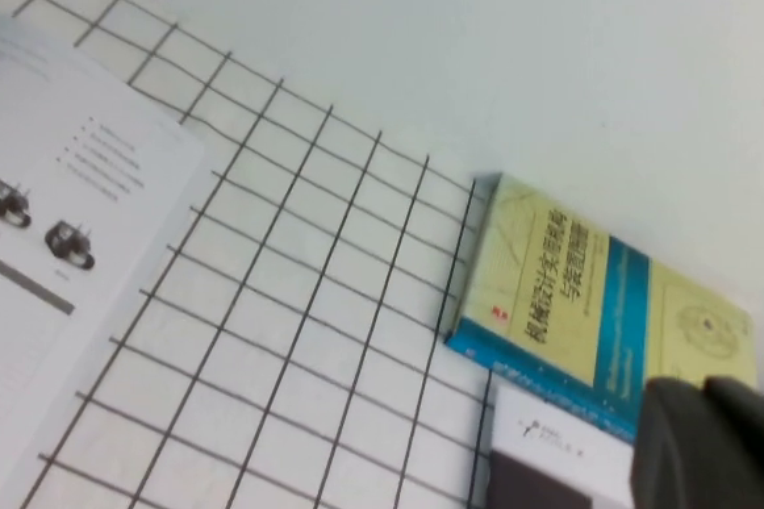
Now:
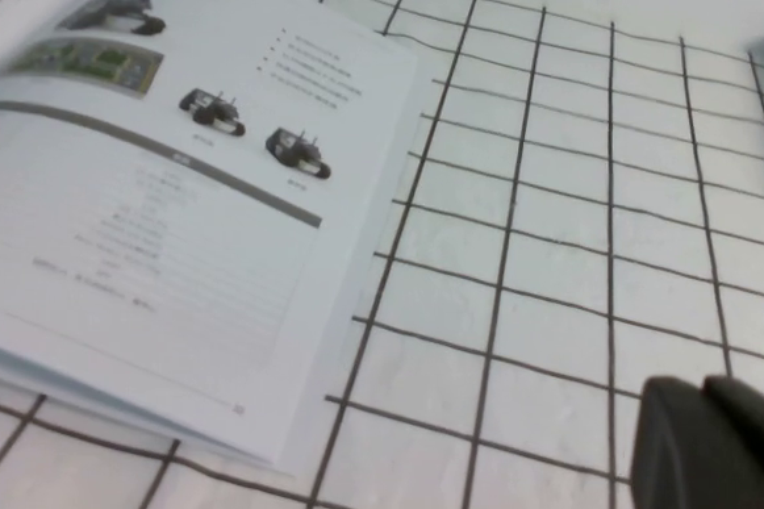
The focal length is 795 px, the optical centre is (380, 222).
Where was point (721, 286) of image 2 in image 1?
[354, 394]
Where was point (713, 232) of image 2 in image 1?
[369, 348]
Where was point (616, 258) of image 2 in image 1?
[290, 363]
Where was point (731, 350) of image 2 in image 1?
[338, 446]
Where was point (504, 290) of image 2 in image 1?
[198, 381]
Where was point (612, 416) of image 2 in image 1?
[235, 490]
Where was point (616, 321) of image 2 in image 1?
[269, 415]
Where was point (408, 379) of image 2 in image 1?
[102, 447]
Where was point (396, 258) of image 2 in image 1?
[125, 345]
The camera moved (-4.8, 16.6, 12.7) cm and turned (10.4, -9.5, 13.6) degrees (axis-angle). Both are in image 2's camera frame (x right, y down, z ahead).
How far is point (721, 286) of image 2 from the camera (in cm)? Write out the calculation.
Match in image 1: (354, 394)
Lens distortion: small
Without the rotation = (354, 394) rotated by (-10.4, 9.5, -13.6) degrees = (550, 541)
Disparity in y = 541 - 286 = 255 px
Pixels from centre = 541 - 222 = 319 px
Depth = (focal length × move down - pixels from centre × move ahead) / disparity = (795 × 16.6 - 319 × 12.7) / 255 = (13197 - 4051.3) / 255 = 9145.7 / 255 = 35.9 cm
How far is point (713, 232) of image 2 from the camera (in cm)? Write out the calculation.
Match in image 1: (369, 348)
Lens distortion: small
Without the rotation = (369, 348) rotated by (-10.4, 9.5, -13.6) degrees = (553, 487)
Disparity in y = 487 - 232 = 255 px
Pixels from centre = 487 - 222 = 265 px
Depth = (focal length × move down - pixels from centre × move ahead) / disparity = (795 × 16.6 - 265 × 12.7) / 255 = (13197 - 3365.5) / 255 = 9831.5 / 255 = 38.6 cm
